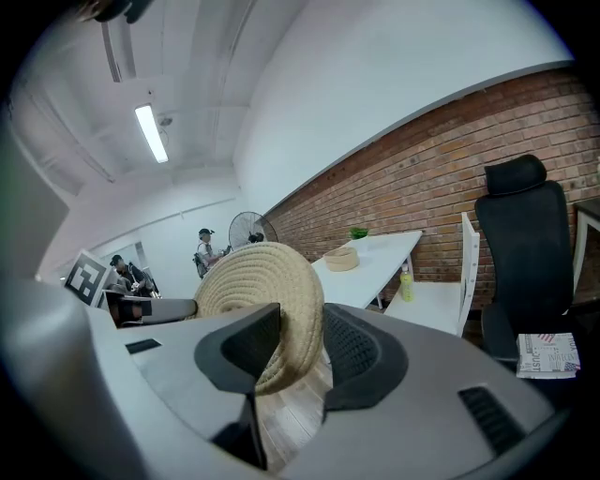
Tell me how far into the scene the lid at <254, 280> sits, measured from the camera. That's 5.7 inches.
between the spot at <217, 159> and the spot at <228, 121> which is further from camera The spot at <217, 159> is the farther one.
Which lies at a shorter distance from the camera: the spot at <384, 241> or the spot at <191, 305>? The nearer one is the spot at <191, 305>.
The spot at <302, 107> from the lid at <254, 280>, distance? My estimate is 59.7 inches.
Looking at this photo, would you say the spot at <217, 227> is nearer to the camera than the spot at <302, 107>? nope
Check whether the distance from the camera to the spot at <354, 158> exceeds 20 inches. yep
